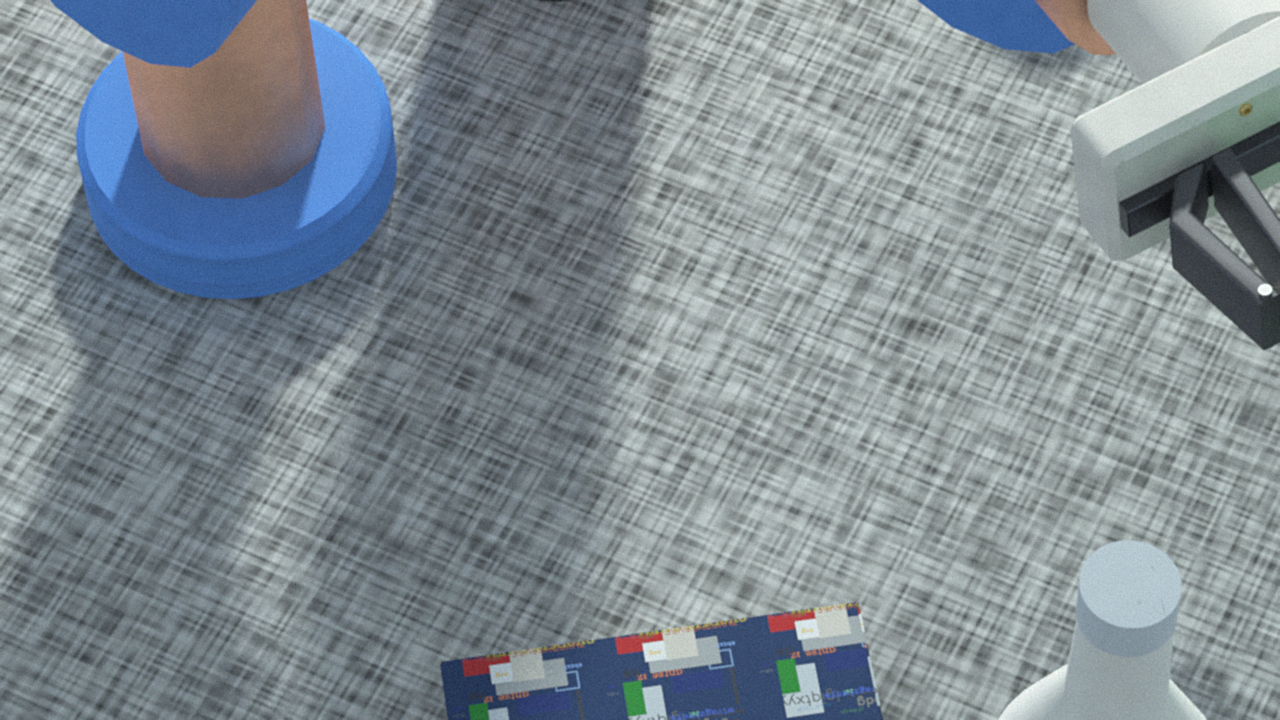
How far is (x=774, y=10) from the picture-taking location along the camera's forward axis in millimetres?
1722

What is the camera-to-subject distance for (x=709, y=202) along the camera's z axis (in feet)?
5.47

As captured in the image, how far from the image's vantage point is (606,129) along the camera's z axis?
1.69 metres

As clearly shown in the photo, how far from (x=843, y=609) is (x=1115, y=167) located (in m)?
0.24

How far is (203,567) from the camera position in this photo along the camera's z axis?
1578mm

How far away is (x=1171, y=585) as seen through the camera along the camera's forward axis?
1213 mm

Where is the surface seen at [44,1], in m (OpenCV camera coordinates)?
(-0.250, -0.150, 1.736)

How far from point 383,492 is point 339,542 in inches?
1.08

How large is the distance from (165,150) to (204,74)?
0.06 metres

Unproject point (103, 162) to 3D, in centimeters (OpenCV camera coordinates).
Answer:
(-21.3, -7.8, 164.4)

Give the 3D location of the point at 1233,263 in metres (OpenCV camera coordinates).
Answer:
(0.193, -0.031, 1.346)

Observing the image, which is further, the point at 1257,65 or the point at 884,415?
the point at 884,415

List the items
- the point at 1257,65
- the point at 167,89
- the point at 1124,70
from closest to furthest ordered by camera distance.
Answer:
1. the point at 1257,65
2. the point at 167,89
3. the point at 1124,70

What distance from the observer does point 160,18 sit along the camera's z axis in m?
1.51

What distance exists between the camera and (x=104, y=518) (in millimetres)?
1592

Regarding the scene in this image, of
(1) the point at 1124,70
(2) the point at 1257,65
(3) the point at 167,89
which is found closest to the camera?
(2) the point at 1257,65

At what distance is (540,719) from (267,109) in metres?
0.27

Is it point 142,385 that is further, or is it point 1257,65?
point 142,385

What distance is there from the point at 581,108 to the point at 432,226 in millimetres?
83

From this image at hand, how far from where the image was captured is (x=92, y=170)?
5.387 feet

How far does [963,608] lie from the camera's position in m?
1.56

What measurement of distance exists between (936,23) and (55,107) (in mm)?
366
